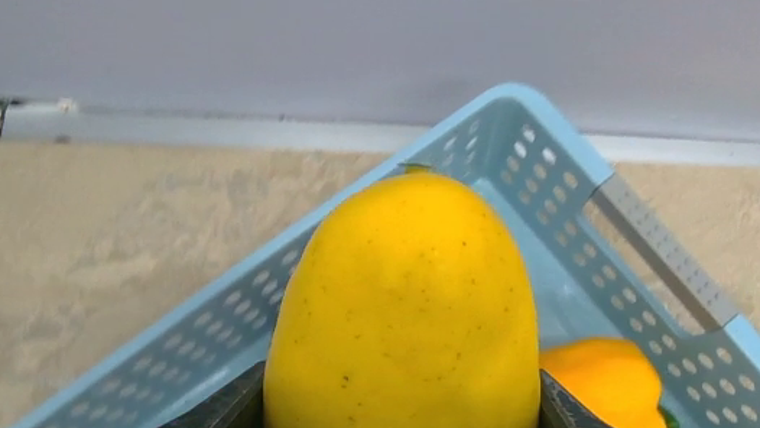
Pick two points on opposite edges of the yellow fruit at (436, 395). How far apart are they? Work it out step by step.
Physical size ~ 5.0 cm
Endpoints: (265, 395), (539, 395)
Size in the image = 539 - 265 = 274 px
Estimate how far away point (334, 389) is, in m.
0.10
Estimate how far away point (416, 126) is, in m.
0.38
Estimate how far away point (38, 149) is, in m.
0.35
